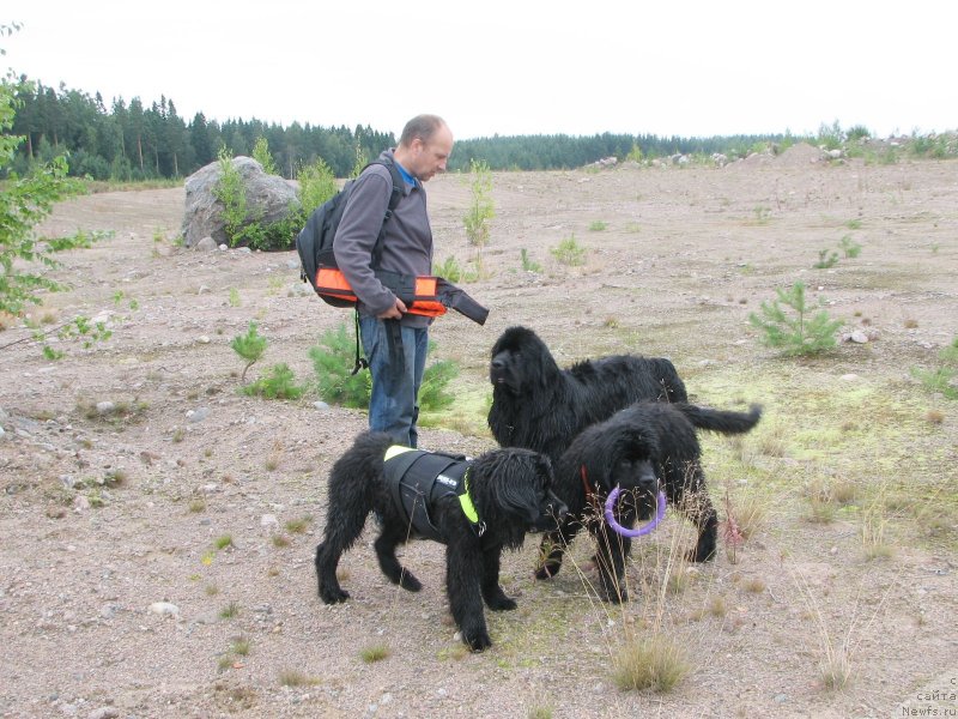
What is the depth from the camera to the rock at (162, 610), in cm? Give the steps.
Edge pixels: (149, 606), (179, 612)
Actual size across the line of sight ≈ 16.0 cm
Apparent size = √((179 − 149)² + (612 − 606)²) = 31 px
Focal length ≈ 880 px
Depth = focal length × actual size / apparent size = 880 × 16.0 / 31 = 454.2 cm
